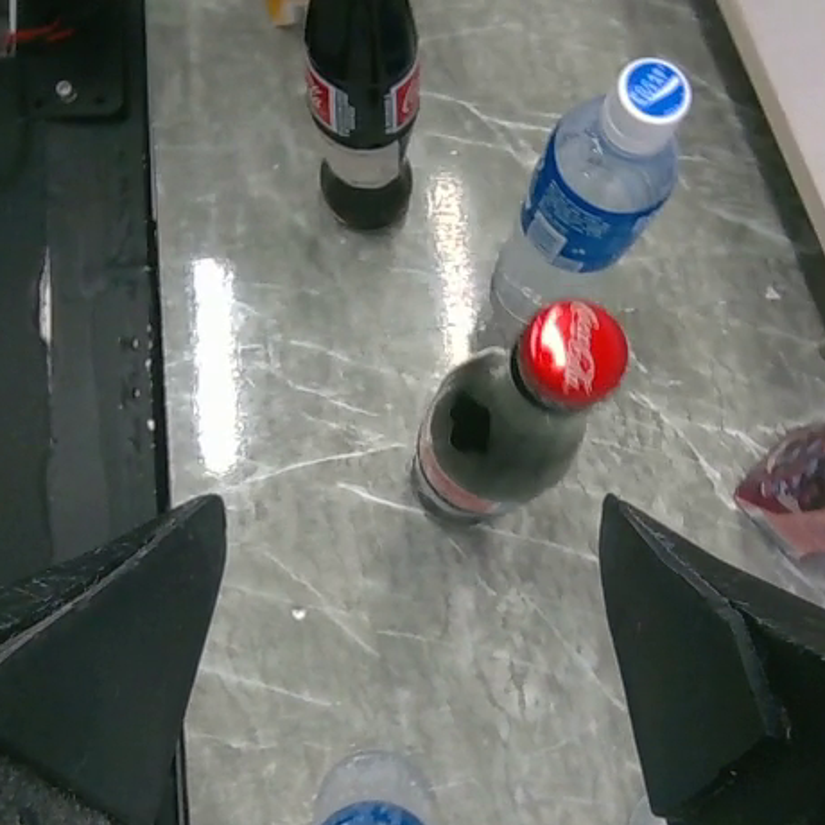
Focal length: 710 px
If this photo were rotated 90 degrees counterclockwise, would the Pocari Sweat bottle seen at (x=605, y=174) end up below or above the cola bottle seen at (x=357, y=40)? Above
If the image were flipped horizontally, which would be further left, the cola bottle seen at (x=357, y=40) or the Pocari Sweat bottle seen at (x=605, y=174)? The Pocari Sweat bottle
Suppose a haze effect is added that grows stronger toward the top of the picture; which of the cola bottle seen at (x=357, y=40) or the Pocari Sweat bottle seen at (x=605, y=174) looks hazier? The cola bottle
